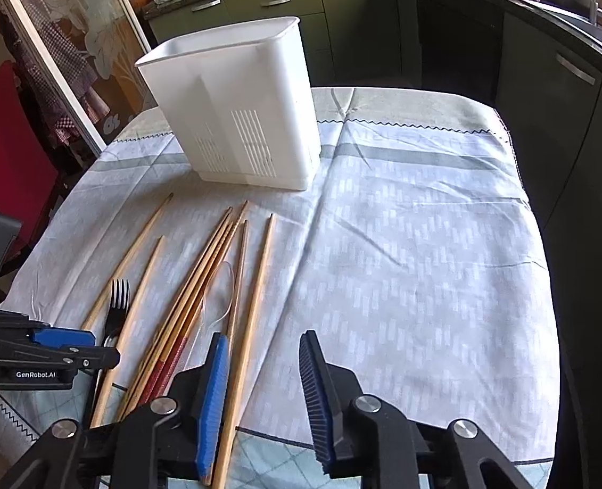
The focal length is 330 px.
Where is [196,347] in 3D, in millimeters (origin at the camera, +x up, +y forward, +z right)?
(-79, 236, -80)

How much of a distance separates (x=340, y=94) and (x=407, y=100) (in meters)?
0.093

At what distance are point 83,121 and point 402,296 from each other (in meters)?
0.987

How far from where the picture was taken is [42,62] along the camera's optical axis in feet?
1.920

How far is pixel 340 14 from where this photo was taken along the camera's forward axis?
1.379 metres

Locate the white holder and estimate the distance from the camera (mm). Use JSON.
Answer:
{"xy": [241, 106], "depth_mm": 248}

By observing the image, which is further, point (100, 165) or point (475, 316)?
point (100, 165)

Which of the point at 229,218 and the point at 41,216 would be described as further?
the point at 41,216

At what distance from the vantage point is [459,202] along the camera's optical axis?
28.1 centimetres

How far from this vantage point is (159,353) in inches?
9.14

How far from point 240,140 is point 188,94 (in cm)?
6.4

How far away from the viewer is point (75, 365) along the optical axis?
15.5 cm

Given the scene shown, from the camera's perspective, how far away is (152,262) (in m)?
0.293

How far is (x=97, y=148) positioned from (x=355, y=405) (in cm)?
106.9

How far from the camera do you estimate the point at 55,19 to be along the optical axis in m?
0.622

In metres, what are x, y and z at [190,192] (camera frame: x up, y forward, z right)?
(0.060, 0.349, -0.122)

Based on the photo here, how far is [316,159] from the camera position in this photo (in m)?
0.317
